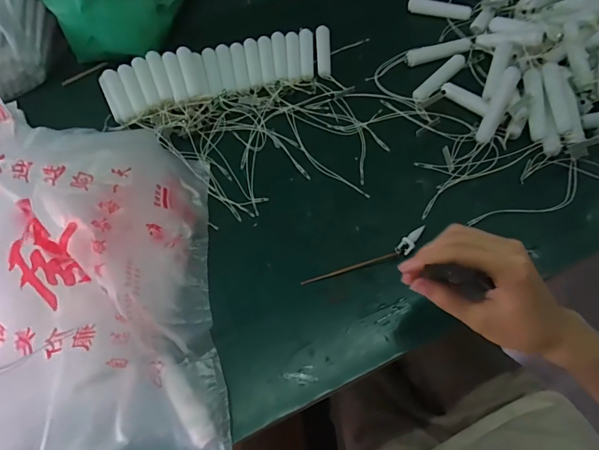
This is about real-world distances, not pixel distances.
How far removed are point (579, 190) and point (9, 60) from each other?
2.372ft

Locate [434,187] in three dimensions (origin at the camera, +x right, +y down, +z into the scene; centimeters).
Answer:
(15.3, -4.2, 43.2)

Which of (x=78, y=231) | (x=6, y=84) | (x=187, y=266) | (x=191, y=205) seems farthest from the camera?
(x=6, y=84)

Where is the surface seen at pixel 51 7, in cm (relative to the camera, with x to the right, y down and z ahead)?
(-32.7, -29.0, 57.2)

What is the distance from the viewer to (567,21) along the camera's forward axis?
448 millimetres

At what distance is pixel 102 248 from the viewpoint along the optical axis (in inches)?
14.15

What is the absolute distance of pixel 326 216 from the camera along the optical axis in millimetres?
441

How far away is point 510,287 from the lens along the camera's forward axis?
0.244 metres

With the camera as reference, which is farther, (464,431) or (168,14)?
(168,14)

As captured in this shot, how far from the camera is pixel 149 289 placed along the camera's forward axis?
36.8 centimetres

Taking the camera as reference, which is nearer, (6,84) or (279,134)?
(279,134)

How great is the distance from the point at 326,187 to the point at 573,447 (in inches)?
16.12

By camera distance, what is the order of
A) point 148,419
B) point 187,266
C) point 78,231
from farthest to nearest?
point 187,266 → point 78,231 → point 148,419

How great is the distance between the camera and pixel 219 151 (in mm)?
500

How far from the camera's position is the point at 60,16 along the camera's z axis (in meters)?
0.574

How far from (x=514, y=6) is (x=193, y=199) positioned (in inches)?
19.45

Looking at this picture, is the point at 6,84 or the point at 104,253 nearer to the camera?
the point at 104,253

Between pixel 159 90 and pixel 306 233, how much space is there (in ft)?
0.909

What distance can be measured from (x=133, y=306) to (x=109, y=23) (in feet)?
1.348

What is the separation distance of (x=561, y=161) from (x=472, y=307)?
25.5 centimetres

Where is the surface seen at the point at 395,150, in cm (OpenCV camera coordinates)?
(11.5, -8.9, 46.2)

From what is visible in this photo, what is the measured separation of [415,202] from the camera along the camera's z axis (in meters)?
0.428

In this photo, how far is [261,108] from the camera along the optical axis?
20.14 inches
